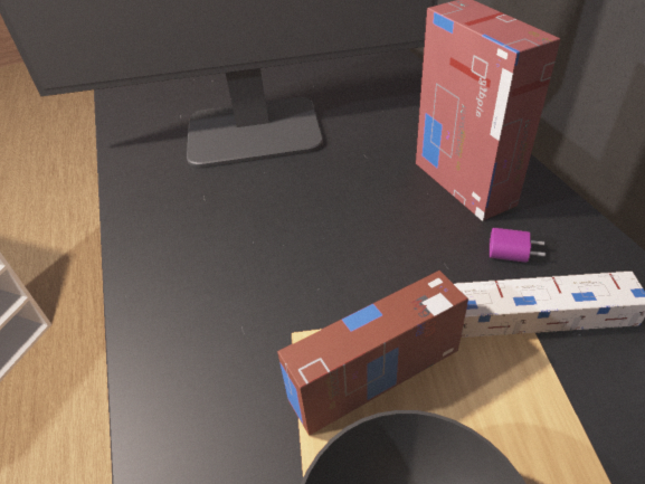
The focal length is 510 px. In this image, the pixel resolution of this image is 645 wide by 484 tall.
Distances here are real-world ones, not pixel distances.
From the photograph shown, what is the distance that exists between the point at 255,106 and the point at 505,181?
42.3cm

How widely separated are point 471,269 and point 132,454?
0.42m

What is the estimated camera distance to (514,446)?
460 millimetres

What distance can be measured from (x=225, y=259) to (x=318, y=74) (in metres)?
0.52

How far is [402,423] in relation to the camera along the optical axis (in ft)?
1.40

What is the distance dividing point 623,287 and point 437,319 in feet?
0.72

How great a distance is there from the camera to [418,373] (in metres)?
0.52

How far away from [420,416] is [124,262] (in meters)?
0.43

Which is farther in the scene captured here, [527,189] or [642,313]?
[527,189]

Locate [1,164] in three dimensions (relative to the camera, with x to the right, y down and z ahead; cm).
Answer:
(-147.9, -35.6, 237.4)

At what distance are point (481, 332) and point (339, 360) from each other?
186 mm

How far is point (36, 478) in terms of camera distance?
130.6 cm

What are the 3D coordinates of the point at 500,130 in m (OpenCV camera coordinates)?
(0.202, -0.127, 0.583)

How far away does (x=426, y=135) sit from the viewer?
724 millimetres

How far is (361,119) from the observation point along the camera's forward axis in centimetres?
88.2

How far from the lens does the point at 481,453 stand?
406mm

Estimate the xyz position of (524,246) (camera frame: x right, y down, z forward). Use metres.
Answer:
(0.239, 0.005, 0.605)

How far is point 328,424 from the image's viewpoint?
0.48 meters

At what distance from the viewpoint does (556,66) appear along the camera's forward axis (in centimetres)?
99.5
